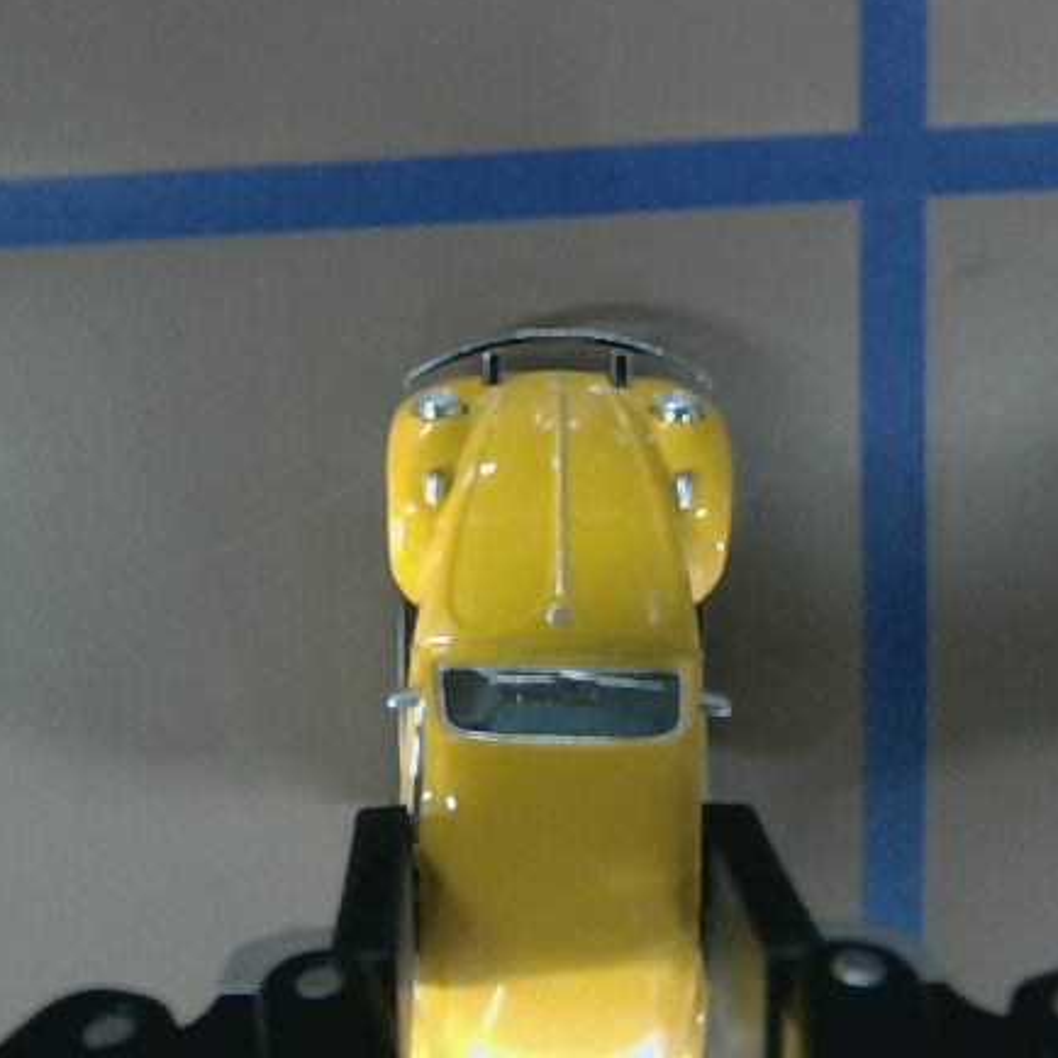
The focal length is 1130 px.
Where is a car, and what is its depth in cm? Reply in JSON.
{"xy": [559, 693], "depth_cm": 13.9}
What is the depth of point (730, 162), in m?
0.171
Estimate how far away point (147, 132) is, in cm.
17.1
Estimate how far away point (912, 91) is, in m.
0.169
